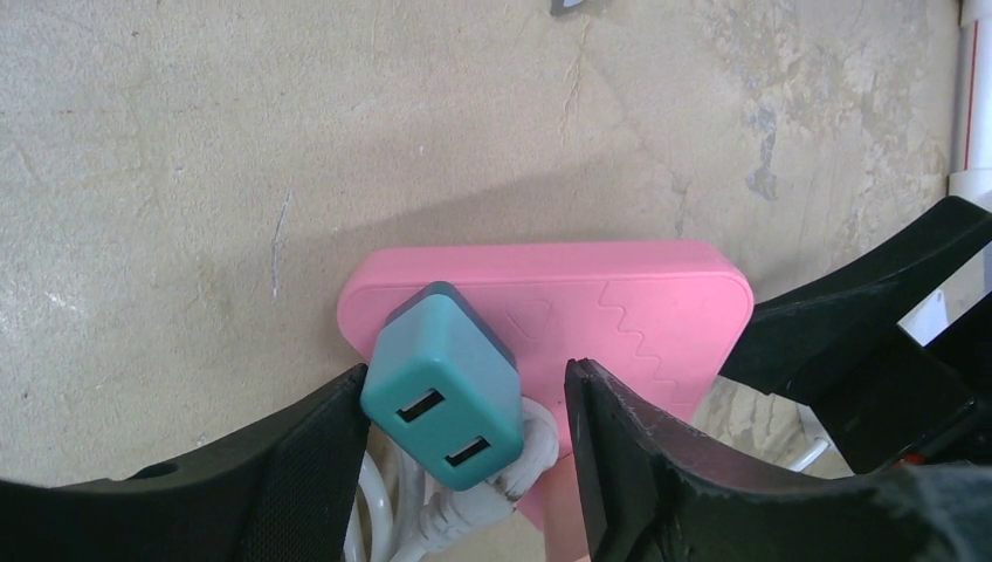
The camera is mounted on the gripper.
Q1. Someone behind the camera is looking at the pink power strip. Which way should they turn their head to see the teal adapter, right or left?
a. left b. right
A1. a

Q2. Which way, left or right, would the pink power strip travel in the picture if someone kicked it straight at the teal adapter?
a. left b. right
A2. a

